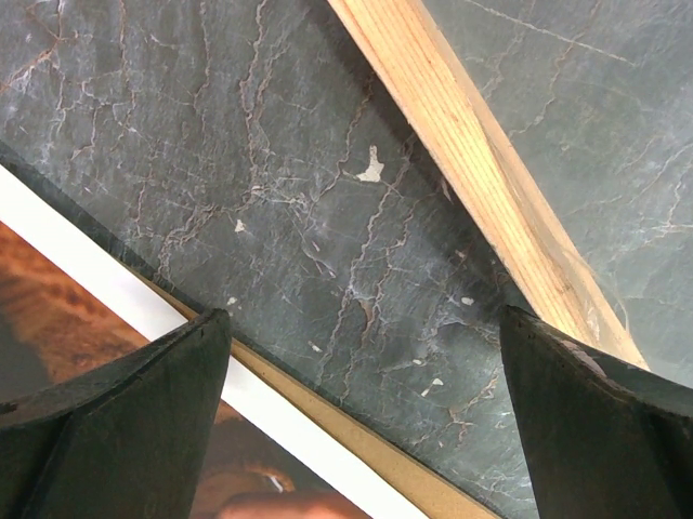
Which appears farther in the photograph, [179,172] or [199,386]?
[179,172]

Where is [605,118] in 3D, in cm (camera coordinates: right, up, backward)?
(7.3, 4.0, -12.8)

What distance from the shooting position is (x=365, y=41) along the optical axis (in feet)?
0.38

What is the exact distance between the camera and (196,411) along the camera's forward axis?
4.74 inches

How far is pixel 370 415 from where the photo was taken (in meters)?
0.17

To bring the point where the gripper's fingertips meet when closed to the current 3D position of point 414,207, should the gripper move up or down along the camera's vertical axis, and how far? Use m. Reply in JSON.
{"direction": "up", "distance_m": 0.035}

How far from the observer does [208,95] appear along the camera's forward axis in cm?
14.1

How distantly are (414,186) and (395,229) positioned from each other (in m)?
0.01

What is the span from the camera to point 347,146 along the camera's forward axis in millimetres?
140

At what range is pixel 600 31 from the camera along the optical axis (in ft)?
0.40

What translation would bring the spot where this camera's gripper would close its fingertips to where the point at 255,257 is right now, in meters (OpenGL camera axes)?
(-0.035, 0.020, -0.005)

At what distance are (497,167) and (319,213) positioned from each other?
2.16 inches

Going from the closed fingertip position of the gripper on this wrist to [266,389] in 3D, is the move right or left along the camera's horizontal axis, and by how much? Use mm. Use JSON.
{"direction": "left", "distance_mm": 33}

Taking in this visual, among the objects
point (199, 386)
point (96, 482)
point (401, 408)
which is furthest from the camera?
point (401, 408)

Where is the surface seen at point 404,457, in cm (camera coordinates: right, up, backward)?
(2.1, -7.2, -16.8)

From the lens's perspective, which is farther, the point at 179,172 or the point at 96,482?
the point at 179,172

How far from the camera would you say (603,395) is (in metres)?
0.08

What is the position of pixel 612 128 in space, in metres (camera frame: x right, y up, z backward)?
(0.075, 0.037, -0.128)

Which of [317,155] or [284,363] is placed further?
[284,363]

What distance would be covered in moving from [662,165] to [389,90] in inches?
3.22

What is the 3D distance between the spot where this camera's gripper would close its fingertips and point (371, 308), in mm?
7

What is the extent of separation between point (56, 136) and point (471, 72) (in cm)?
12.9

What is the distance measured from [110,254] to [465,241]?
4.62 inches

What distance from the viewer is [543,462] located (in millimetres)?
110

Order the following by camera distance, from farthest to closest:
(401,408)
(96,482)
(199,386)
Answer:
(401,408)
(199,386)
(96,482)

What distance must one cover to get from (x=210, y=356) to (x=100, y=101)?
0.280 ft

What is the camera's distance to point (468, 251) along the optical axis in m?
0.14
